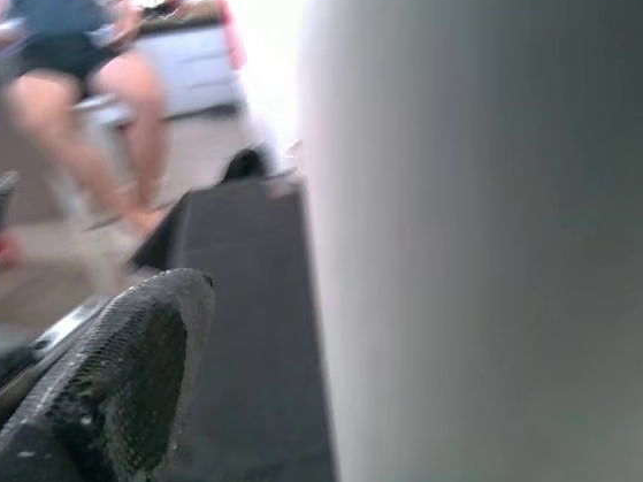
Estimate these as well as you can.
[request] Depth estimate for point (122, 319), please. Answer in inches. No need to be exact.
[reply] It's about 3 in away.
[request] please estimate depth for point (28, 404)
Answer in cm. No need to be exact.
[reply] Depth: 7 cm.
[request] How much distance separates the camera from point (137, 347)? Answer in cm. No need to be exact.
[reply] Roughly 7 cm from the viewpoint.
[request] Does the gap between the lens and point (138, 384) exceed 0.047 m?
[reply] yes
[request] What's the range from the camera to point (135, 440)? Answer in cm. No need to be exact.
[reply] I'd estimate 7 cm.
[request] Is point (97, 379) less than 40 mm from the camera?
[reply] no
